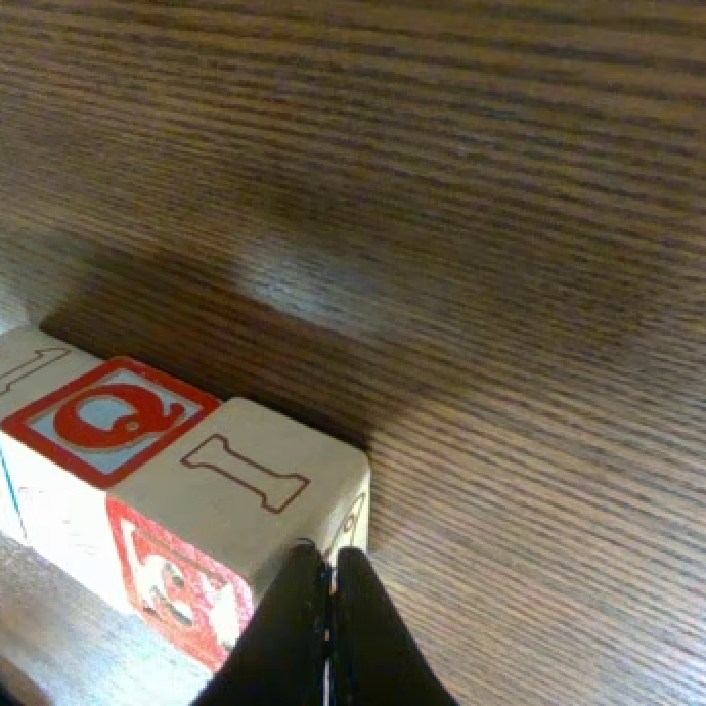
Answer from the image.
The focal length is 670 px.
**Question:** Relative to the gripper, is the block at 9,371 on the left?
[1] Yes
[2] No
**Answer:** [1]

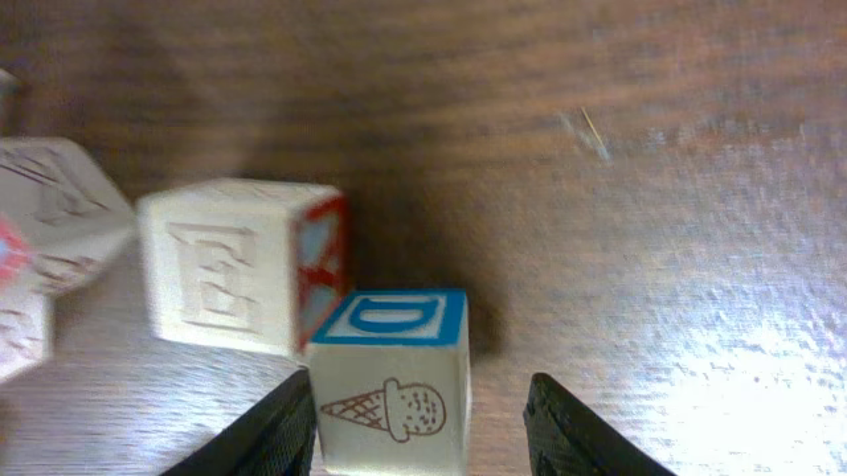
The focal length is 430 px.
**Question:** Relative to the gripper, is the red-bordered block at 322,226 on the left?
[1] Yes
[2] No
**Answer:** [1]

